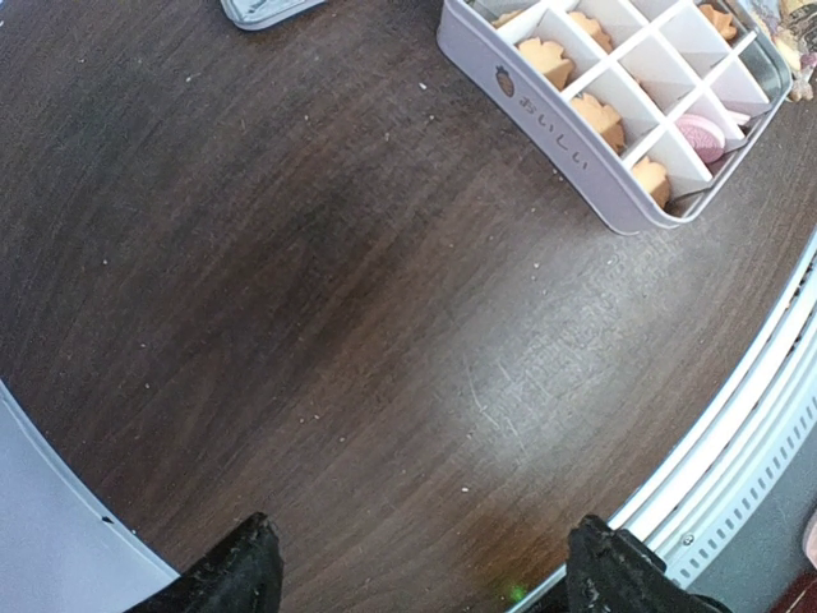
To push the pink cookie at (707, 139) off the farther of the photo's left and right edges, which side of it do I poke, left or right? Answer: Right.
To tow the pink cookie at (707, 139) over to the golden cookie at (543, 56), which way should the robot drag it, left or right? Answer: Left.
From the camera's view, which way, right or left, would the golden cookie at (543, 56) need to slide to meet the gripper? Answer: Left.
